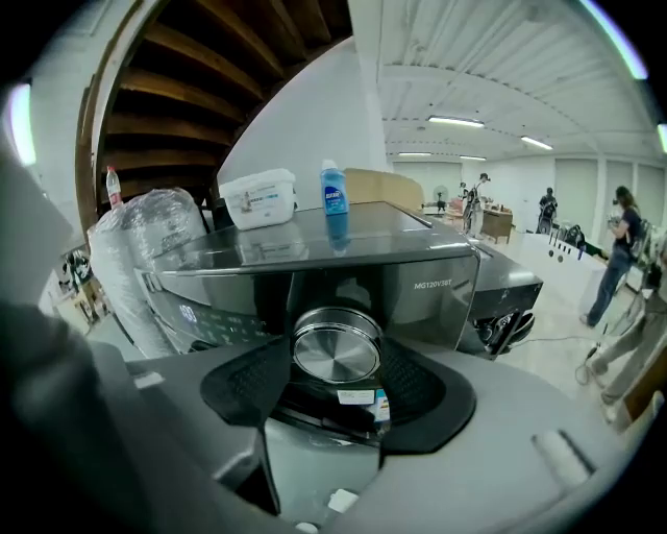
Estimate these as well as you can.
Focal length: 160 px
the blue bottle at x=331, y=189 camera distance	299 millimeters
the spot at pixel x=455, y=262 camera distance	81 millimeters
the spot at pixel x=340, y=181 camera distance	295 millimeters
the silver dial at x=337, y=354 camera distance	91 millimeters
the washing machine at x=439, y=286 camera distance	86 millimeters
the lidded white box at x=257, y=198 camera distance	282 millimeters
